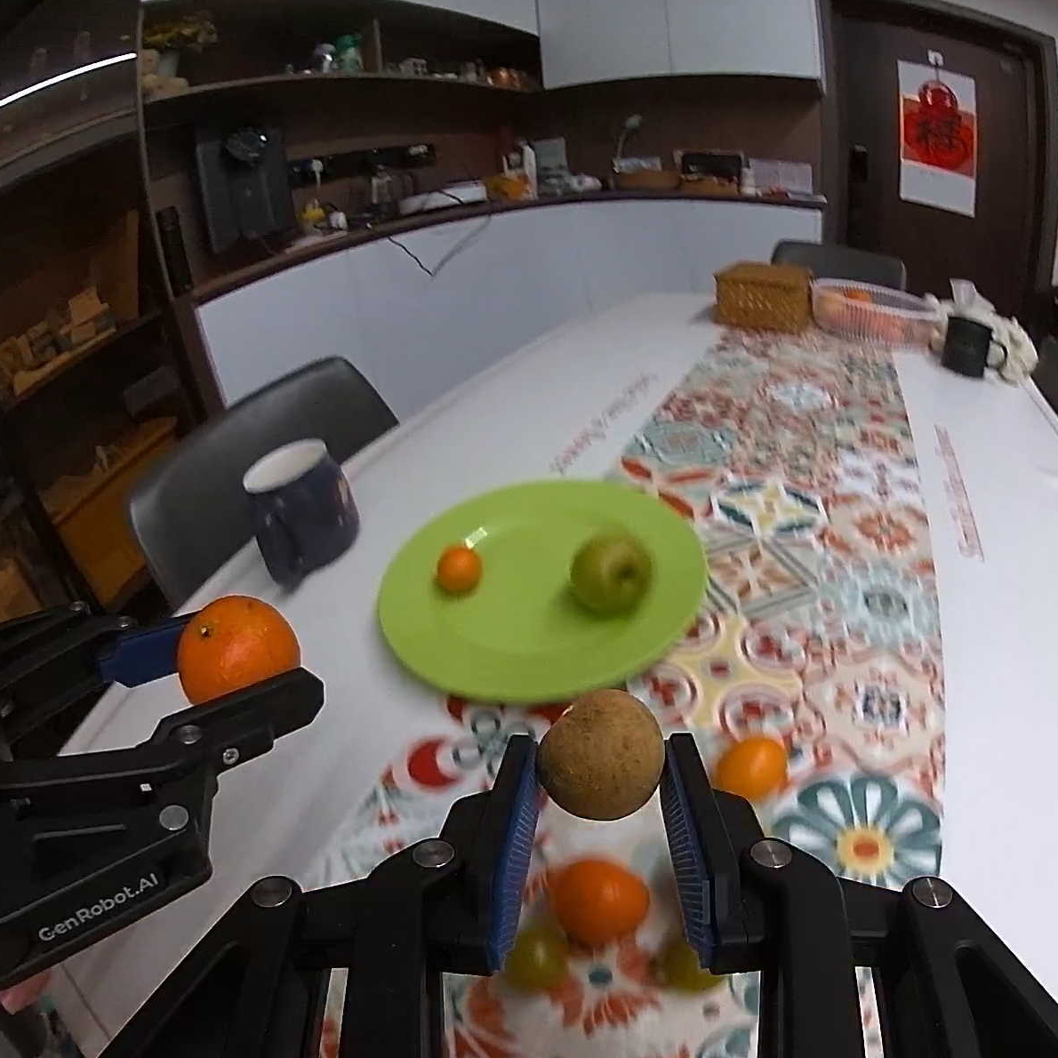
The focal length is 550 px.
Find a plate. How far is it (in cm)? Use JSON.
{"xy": [504, 650], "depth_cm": 32.7}
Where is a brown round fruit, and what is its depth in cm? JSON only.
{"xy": [602, 767], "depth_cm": 10.5}
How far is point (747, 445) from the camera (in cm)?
51.2
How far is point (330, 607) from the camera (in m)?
0.377
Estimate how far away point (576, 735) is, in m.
0.107
